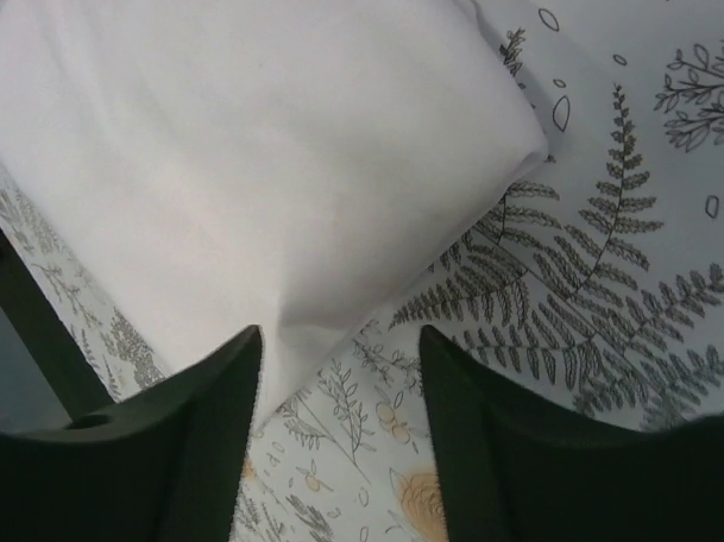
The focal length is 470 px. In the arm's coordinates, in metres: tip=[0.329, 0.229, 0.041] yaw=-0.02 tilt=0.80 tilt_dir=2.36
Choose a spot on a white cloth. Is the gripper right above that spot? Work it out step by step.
White cloth: pixel (239, 163)
Going straight down, the gripper lands at: (374, 313)
Error right in the picture ≈ -0.047 m
Error up in the picture ≈ 0.050 m
Picture right, in the arm's axes = (cos(yaw), sin(yaw)) = (cos(-0.02), sin(-0.02)) = (1.000, -0.020)
Picture up, in the arm's axes = (-sin(yaw), cos(yaw)) = (0.020, 1.000)
Move = error right · picture right + error up · picture up = -0.047 · (1.000, -0.020) + 0.050 · (0.020, 1.000) = (-0.046, 0.051) m
Target = tip + move = (0.329, 0.229) + (-0.046, 0.051) = (0.283, 0.280) m
Length of the move = √((-0.046)² + 0.051²) = 0.069 m
Lined up (within 0.02 m)? 0.069 ≥ 0.02, so no
